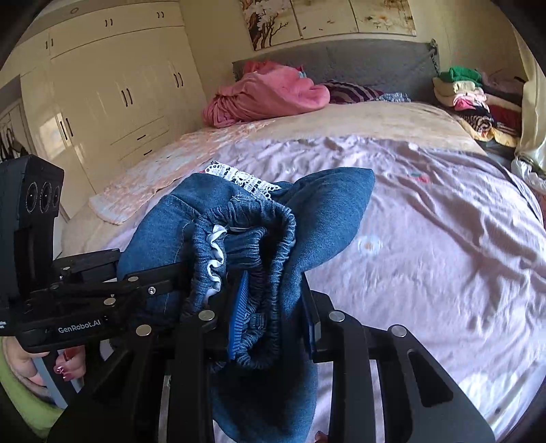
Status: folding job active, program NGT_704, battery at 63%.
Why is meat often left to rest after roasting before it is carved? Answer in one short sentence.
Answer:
Resting helps the meat hold on to more of its juices when it is cut.
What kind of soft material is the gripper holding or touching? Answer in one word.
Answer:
Fabric
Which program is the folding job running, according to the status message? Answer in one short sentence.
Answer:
The folding job is running program NGT_704.
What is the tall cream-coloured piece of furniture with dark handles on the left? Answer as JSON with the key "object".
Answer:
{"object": "wardrobe"}
The spot at 428,126: less than 50 centimeters from camera?
Answer:
No
In terms of depth, which comes first from the camera: the pink blanket at 266,96 or the grey headboard at 374,65?
Answer:
The pink blanket
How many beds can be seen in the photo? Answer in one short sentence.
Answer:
There is one bed in the photo.
How far from the grey headboard at 374,65 is the pink blanket at 266,96 in centimeters?
Answer:
113.2 centimeters
